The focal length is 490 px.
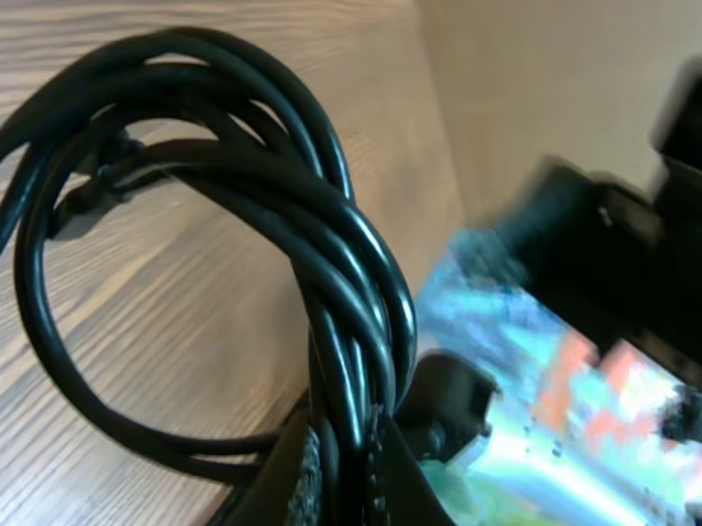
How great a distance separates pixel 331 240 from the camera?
8.5 cm

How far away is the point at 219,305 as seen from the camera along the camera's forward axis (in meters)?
0.405

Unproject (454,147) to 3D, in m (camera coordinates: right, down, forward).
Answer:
(0.188, -0.210, 0.897)

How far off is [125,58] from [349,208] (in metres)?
0.059

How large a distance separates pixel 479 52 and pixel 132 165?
2.684 ft

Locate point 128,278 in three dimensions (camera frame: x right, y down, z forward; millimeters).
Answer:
(-153, 10, 337)

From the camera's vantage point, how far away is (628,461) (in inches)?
41.34

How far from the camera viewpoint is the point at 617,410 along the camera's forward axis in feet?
3.320

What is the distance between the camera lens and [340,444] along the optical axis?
84mm

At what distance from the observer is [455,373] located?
43.6cm

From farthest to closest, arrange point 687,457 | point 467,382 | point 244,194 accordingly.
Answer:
1. point 687,457
2. point 467,382
3. point 244,194

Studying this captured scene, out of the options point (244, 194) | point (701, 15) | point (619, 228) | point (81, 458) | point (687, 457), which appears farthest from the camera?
point (687, 457)

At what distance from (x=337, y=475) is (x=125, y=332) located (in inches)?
11.47

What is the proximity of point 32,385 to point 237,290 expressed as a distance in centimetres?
17.3

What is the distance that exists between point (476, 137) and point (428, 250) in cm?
24.4

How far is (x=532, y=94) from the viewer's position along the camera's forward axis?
0.799 meters

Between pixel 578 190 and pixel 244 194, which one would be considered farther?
pixel 578 190

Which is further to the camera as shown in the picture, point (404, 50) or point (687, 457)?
point (687, 457)

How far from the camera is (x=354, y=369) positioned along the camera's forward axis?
0.085m

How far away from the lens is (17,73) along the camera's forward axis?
0.930 ft

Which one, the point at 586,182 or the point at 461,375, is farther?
the point at 461,375

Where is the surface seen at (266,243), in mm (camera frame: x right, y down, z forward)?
(-79, -18, 458)

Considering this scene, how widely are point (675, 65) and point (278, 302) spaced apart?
26.23 inches
